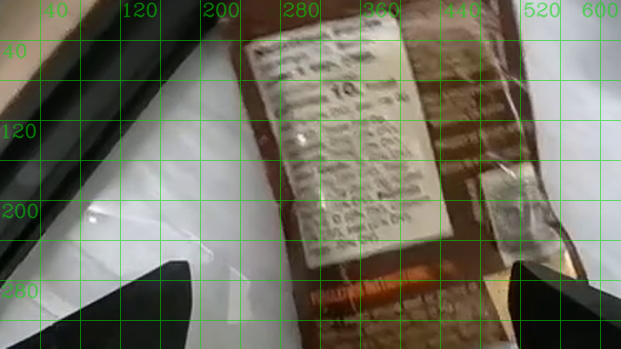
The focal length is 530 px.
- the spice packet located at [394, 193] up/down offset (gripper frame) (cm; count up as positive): 1
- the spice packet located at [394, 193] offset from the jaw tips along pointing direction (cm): 3
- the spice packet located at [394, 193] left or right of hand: right
